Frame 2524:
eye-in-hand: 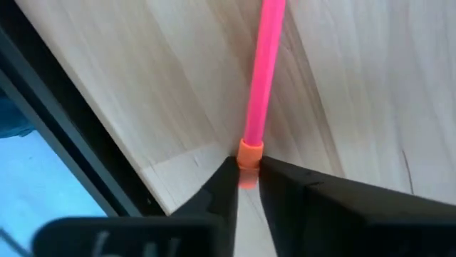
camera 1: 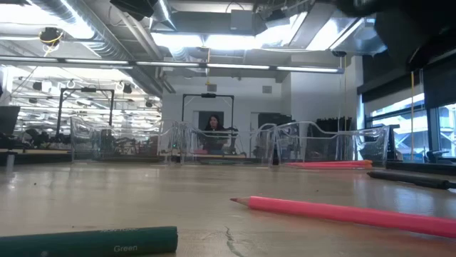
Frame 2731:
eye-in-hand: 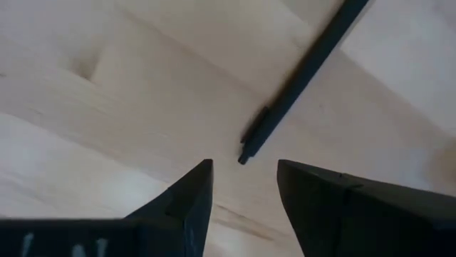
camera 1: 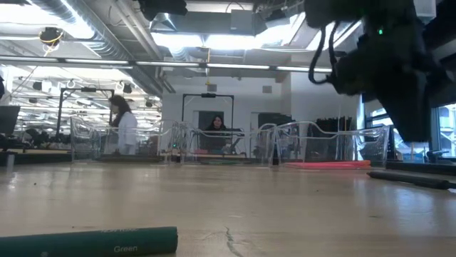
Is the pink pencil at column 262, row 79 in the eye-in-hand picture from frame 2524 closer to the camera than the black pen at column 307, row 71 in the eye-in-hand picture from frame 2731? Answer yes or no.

yes

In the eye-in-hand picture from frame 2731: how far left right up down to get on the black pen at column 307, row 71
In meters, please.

0.036 metres right; 0.038 metres up

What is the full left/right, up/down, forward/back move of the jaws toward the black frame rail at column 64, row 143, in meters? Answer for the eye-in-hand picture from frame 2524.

0.082 metres left; 0.014 metres up; 0.004 metres back

